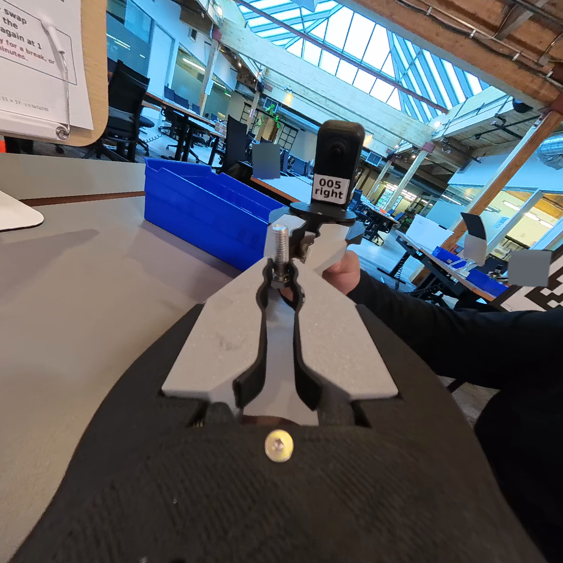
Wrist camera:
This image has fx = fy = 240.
farther one between the clipboard sign at (45, 61) and the silver bolt at (280, 245): The clipboard sign
the spot at (84, 188) to the spot at (423, 371) dist: 56 cm
camera distance difference the spot at (539, 62) vs the grey table at (76, 289): 260 cm
distance between the clipboard sign at (45, 61) and the hex nut at (279, 276): 32 cm
closer: the hex nut at (279, 276) or the spot at (128, 561): The spot at (128, 561)
the spot at (423, 371) distance to camera: 7 cm
straight-line distance the spot at (544, 306) to the grey table at (76, 289): 122 cm
